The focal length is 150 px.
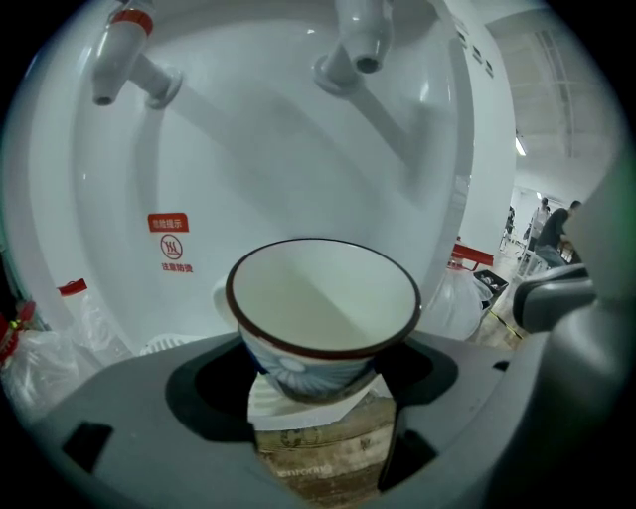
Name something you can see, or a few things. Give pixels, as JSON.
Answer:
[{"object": "white-lined cup", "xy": [324, 318]}, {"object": "red-capped tap", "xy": [124, 55]}]

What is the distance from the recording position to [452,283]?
0.260m

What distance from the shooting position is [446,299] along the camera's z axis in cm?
26.7

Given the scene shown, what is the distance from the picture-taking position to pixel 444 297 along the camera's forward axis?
269mm

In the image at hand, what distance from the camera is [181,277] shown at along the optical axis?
9.0 cm

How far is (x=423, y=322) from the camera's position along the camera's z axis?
11.09 inches

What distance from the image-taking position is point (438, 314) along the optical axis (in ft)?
0.889
